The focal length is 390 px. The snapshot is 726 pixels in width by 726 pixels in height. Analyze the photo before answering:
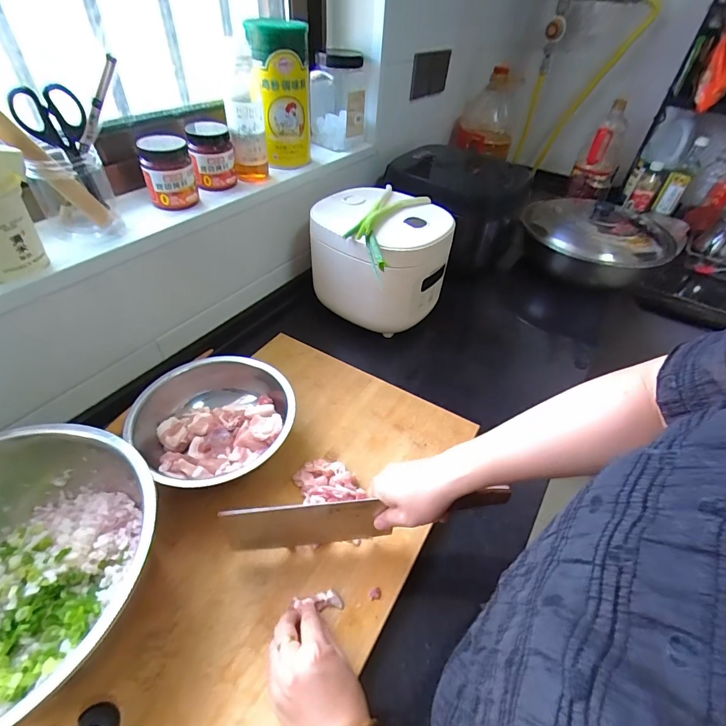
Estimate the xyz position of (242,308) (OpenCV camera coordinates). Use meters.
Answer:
(-0.225, -0.101, 0.730)

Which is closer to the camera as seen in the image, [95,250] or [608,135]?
[95,250]

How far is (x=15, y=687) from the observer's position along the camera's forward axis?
32.3cm

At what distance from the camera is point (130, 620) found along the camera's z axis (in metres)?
0.393

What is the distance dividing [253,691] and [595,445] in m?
0.376

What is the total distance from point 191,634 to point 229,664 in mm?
50

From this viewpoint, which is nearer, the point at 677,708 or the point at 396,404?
the point at 677,708

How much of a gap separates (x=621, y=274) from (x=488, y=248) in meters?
0.280

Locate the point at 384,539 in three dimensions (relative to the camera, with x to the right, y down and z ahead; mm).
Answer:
(26, 205, 455)

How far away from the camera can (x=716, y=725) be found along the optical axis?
0.402ft

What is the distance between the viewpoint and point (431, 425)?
0.581 meters

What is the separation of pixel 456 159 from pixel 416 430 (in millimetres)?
678

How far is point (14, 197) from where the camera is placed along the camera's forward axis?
41.2cm

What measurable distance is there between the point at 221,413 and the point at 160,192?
1.077 feet

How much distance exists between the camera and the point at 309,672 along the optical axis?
313mm

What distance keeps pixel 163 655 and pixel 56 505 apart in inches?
8.67

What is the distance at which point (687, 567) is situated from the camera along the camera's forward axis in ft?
0.507

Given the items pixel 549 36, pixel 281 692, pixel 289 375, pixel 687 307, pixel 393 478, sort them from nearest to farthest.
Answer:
pixel 281 692 < pixel 393 478 < pixel 289 375 < pixel 687 307 < pixel 549 36

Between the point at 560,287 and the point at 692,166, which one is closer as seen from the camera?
the point at 560,287

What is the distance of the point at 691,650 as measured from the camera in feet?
0.457

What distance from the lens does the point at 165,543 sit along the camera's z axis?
0.442 m

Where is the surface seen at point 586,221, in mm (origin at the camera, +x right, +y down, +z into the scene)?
(490, -310, 859)

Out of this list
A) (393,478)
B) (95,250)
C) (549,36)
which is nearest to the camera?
(393,478)
